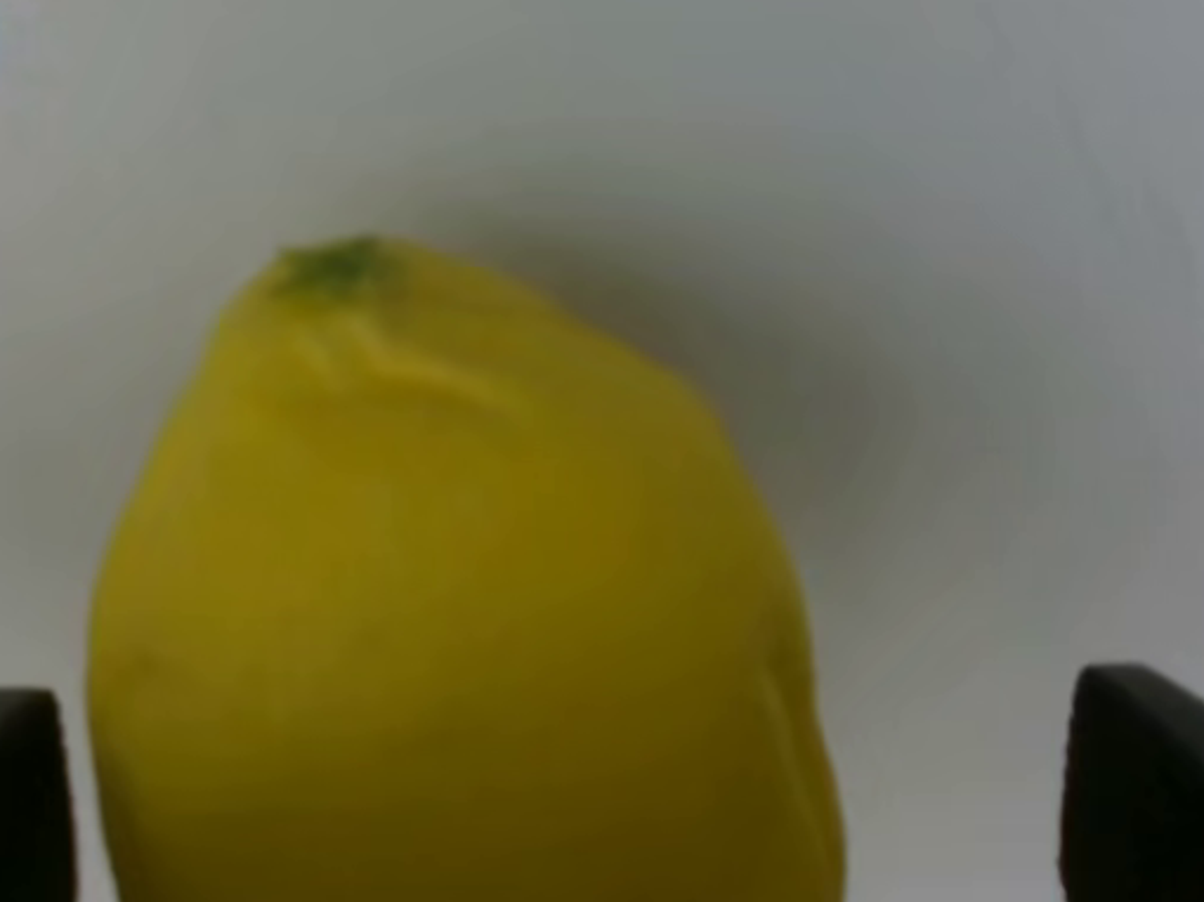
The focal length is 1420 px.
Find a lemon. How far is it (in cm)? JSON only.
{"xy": [466, 615], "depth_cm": 10.1}
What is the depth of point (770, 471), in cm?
15.9
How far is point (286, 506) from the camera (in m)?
0.105
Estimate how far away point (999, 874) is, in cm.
17.6
